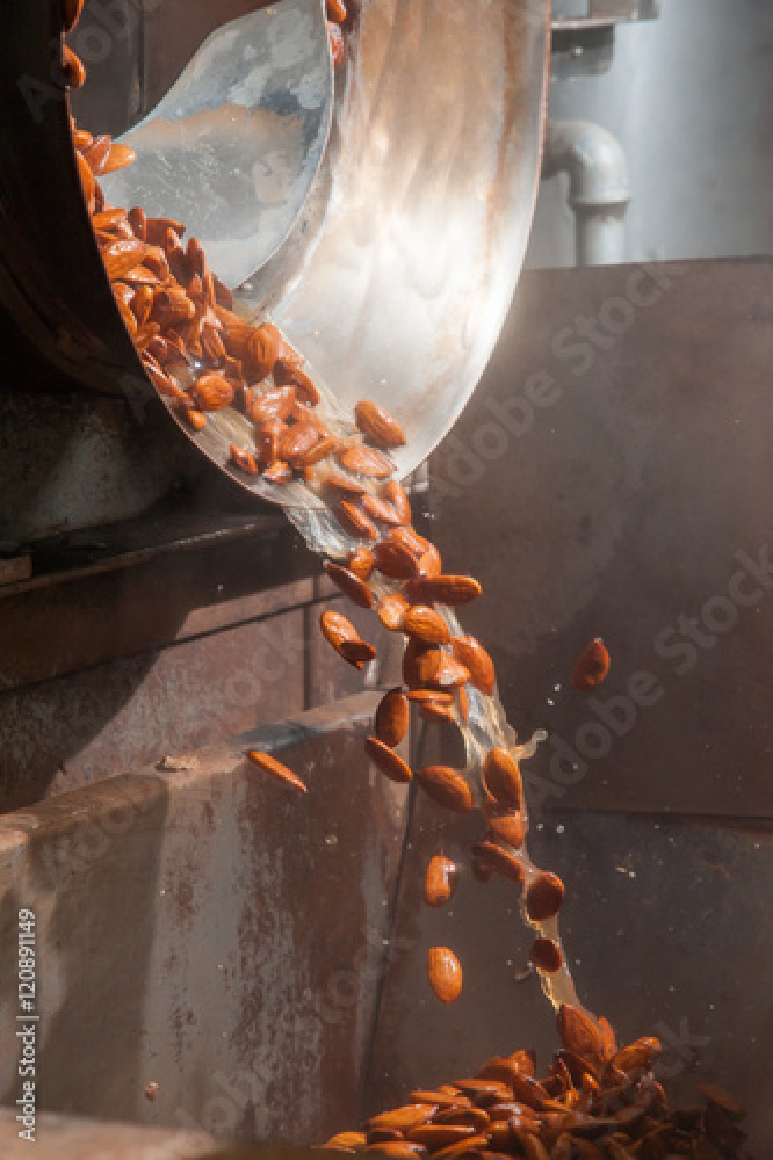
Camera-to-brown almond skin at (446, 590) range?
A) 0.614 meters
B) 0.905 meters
A

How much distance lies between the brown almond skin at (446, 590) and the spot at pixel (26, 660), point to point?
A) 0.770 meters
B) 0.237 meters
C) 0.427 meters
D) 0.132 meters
D

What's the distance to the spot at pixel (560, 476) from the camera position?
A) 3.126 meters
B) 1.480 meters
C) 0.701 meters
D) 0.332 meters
C

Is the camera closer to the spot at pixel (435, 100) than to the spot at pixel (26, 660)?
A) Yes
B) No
B

